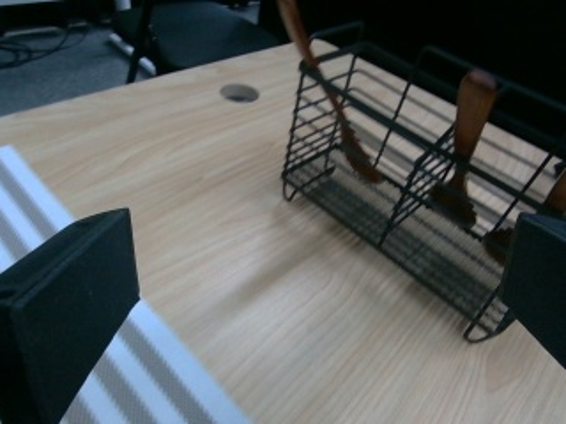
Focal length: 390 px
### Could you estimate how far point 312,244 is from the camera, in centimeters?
~32.2 centimeters

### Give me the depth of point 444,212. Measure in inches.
~11.6 inches

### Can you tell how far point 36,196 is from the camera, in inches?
~12.4 inches

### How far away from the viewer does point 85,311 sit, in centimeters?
~7.1 centimeters

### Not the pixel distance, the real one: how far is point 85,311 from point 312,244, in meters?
~0.259 meters

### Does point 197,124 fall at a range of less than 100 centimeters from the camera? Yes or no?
yes

